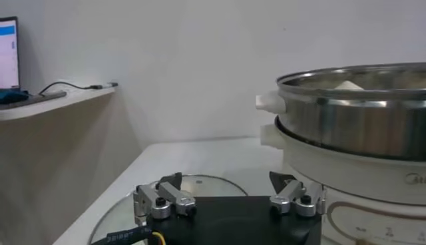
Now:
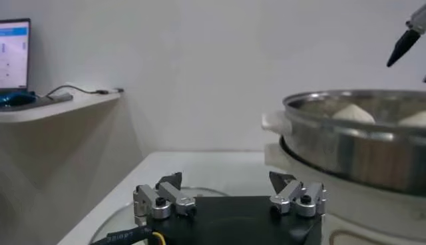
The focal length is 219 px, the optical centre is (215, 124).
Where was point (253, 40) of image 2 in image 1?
[244, 24]
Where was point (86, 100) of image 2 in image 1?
[80, 96]
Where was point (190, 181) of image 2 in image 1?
[188, 170]
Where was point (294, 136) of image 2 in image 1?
[288, 113]
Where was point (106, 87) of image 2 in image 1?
[100, 82]
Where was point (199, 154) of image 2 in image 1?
[197, 143]
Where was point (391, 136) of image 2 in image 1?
[384, 102]
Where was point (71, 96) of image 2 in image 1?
[64, 93]
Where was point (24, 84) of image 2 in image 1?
[16, 84]
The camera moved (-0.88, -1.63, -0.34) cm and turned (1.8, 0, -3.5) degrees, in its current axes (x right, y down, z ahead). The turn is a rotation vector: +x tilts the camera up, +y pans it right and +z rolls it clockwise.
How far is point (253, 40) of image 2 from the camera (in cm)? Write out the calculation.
In image 1: (244, 24)
Lens distortion: small
With the camera's turn undone = (244, 24) rotated by (-1.8, 0, 3.5) degrees = (249, 34)
Parallax in y = 34 − 40 = -6 px, too small to triangulate
Depth by eye ≈ 63.8 cm
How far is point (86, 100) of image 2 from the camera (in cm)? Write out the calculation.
In image 1: (80, 96)
Lens distortion: small
With the camera's turn undone = (80, 96) rotated by (-1.8, 0, 3.5) degrees = (82, 95)
Parallax in y = 95 − 100 = -5 px, too small to triangulate
Depth by eye ≈ 58.2 cm
